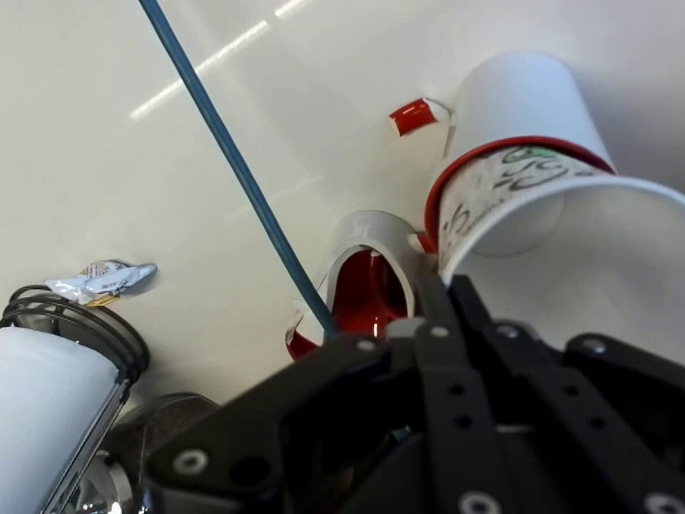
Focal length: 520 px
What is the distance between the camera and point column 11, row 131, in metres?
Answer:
0.425 metres
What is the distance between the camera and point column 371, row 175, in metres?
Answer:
0.380 metres
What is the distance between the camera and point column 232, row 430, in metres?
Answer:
0.093 metres
